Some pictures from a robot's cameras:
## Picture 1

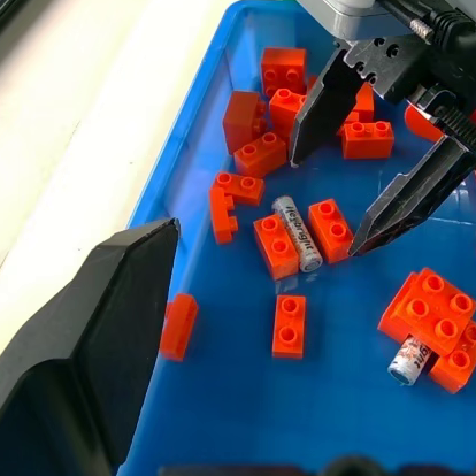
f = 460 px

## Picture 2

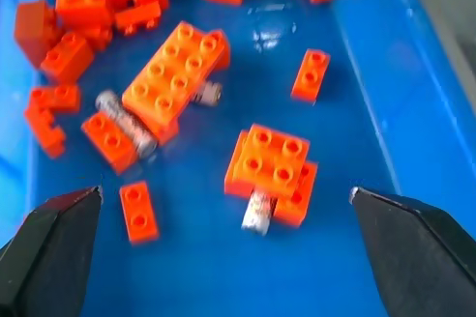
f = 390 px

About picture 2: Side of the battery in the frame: left.
